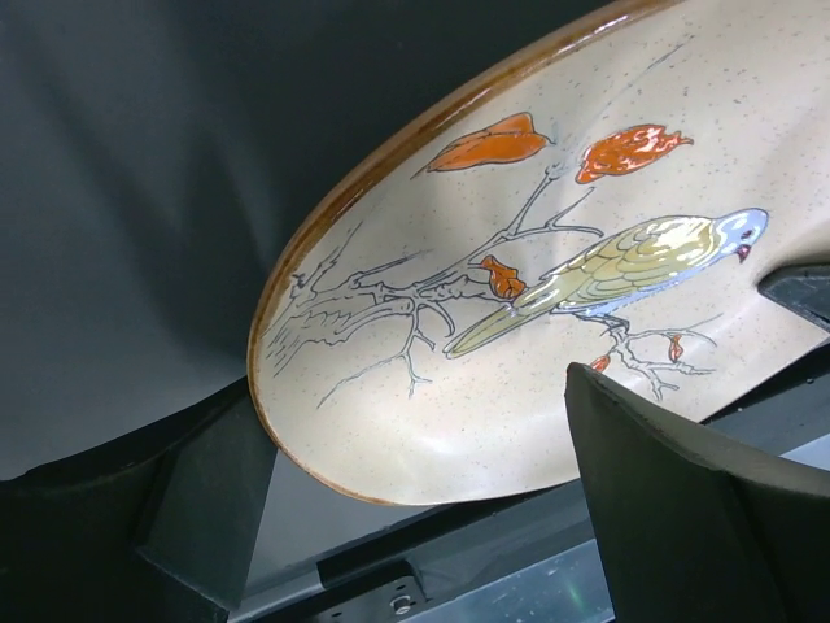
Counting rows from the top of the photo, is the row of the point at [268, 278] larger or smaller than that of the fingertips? Smaller.
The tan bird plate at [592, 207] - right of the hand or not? Yes.
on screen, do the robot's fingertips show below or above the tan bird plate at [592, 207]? Below.
